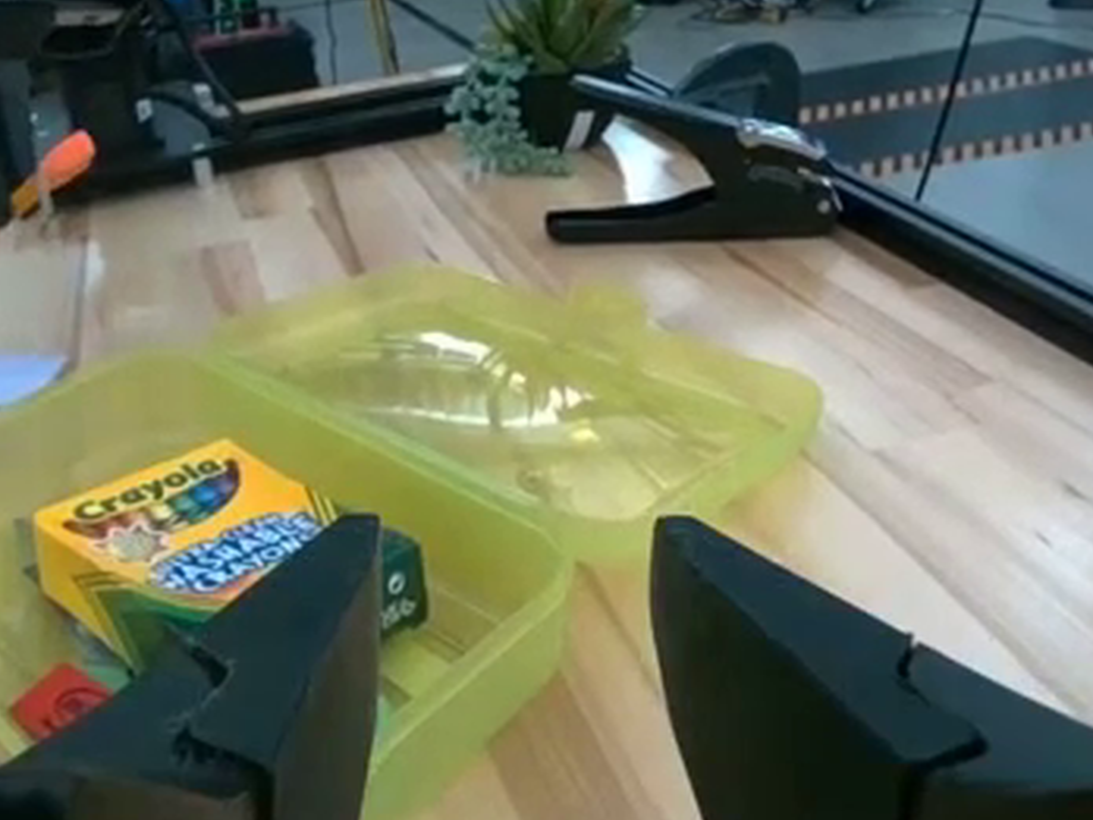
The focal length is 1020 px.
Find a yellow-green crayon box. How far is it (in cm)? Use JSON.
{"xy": [158, 545], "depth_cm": 29.6}
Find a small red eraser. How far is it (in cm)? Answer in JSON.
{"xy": [45, 699], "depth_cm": 27.6}
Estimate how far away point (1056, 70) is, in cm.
312.0
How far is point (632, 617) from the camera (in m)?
0.300
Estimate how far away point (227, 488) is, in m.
0.324
